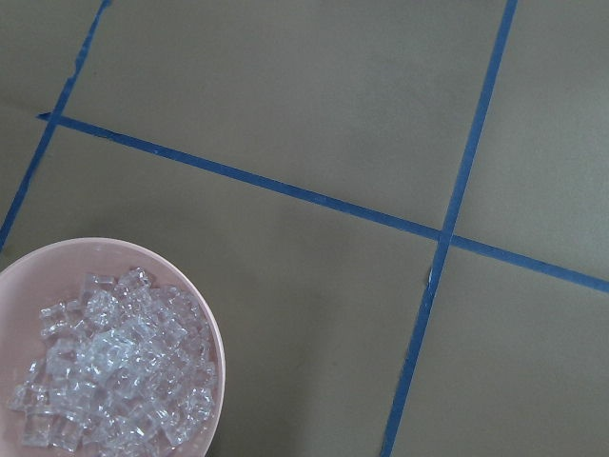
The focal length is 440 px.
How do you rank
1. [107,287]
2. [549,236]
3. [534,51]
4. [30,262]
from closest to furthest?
[30,262], [107,287], [549,236], [534,51]

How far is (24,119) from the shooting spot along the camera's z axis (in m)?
0.447

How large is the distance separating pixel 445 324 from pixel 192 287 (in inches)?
8.88

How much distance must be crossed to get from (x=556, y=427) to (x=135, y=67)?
0.520 metres

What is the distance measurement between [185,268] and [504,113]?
34.0 cm

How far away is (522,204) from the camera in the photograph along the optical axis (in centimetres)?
41.0

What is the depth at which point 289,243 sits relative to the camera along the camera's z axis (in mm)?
413

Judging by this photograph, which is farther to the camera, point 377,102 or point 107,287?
point 377,102

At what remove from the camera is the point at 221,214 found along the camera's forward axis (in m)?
0.421

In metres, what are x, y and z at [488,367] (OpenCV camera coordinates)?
(0.161, 0.124, 0.387)

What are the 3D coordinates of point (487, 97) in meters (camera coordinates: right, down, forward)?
(0.178, -0.126, 0.429)

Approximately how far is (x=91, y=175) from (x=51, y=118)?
77 mm

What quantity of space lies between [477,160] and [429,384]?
0.693ft

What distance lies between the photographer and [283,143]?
43.0cm

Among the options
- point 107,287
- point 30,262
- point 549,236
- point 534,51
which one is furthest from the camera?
point 534,51

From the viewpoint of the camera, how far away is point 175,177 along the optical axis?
42.9 cm

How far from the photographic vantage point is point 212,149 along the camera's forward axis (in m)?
0.432

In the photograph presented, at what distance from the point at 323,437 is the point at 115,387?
0.588 ft

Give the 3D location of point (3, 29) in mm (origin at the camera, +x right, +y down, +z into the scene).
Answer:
(-323, -210, 467)

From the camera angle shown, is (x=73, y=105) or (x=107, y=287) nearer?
(x=107, y=287)

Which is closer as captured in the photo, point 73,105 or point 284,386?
point 284,386

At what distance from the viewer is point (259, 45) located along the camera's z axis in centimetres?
45.0

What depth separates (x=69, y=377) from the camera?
1.177ft
